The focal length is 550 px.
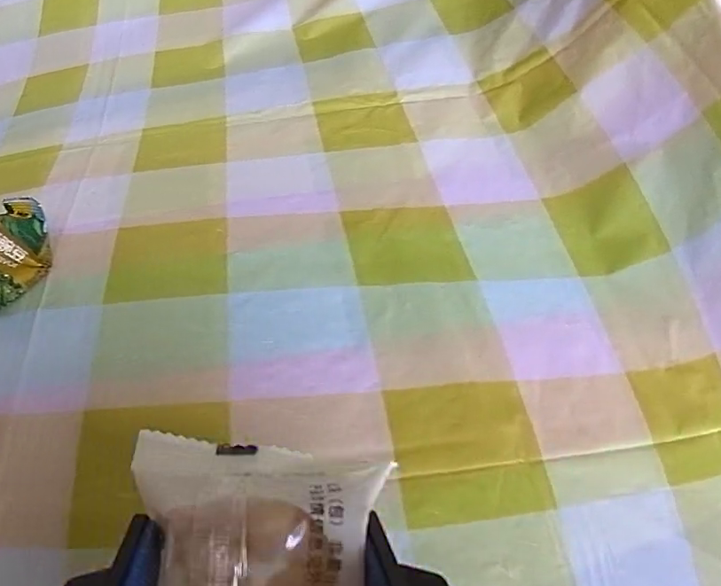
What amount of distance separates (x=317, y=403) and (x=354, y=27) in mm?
323

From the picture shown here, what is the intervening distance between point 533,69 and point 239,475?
32.4 centimetres

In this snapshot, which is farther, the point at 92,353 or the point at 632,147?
the point at 632,147

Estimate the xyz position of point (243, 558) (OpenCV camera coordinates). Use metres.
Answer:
(-0.021, 0.051, 0.094)

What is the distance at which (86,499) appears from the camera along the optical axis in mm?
158

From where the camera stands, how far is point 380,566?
0.300 ft

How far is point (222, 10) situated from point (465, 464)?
422 millimetres

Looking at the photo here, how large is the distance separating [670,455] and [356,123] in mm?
254

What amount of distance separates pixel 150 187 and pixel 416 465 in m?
0.211

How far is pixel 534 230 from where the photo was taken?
0.279m

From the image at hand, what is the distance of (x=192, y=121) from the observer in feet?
1.116

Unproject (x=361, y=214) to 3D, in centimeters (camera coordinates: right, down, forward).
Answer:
(0.1, -4.0, 27.9)

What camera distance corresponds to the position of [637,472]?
18.9 centimetres

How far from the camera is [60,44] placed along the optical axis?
397mm

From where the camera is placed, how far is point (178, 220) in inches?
10.54

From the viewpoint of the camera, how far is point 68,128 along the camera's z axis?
13.34 inches

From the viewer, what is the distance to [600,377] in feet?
0.721

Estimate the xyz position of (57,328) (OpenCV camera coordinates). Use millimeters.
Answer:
(-130, 12, 210)

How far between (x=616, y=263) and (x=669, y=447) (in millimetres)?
99

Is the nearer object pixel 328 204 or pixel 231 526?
pixel 231 526

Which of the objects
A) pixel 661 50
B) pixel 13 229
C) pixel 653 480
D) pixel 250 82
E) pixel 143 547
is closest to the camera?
pixel 143 547

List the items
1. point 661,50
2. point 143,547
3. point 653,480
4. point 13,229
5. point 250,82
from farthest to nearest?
point 250,82 → point 661,50 → point 13,229 → point 653,480 → point 143,547

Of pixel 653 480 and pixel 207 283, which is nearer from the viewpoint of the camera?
pixel 653 480
